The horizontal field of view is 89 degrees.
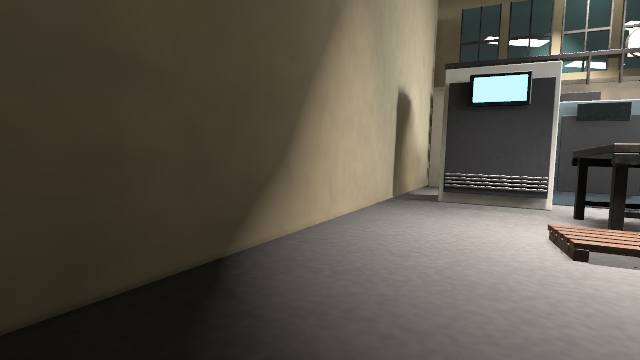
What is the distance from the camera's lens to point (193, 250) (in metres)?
1.684

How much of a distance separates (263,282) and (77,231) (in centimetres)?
75.6

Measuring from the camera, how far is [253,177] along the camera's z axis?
211.6 centimetres

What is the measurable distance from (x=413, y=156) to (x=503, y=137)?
297.8 cm

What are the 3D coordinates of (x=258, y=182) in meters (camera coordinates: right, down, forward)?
(-0.406, 0.017, 2.170)

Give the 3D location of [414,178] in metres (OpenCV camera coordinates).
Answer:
(2.385, -0.038, 8.288)

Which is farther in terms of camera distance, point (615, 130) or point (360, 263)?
point (615, 130)

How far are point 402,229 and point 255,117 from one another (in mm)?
1665

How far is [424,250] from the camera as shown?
223.0cm

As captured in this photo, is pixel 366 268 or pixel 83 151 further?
pixel 366 268

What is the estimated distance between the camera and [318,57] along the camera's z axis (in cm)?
288.4

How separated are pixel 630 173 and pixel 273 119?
20.045 ft

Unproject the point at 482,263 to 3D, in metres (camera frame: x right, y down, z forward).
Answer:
(0.976, 0.502, 1.973)

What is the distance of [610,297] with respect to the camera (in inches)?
59.24

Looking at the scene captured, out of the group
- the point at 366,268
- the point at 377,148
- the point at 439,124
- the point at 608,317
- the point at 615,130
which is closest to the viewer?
the point at 608,317

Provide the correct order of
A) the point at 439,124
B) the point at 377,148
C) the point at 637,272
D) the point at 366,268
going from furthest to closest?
the point at 439,124, the point at 377,148, the point at 637,272, the point at 366,268

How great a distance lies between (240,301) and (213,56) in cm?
123.9

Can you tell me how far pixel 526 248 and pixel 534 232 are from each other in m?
0.817

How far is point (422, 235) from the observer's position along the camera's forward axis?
2.724m

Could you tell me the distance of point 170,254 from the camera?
1554 millimetres

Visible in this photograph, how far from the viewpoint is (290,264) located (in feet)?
5.924

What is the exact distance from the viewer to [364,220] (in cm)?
335.7

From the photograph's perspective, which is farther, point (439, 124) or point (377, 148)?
point (439, 124)
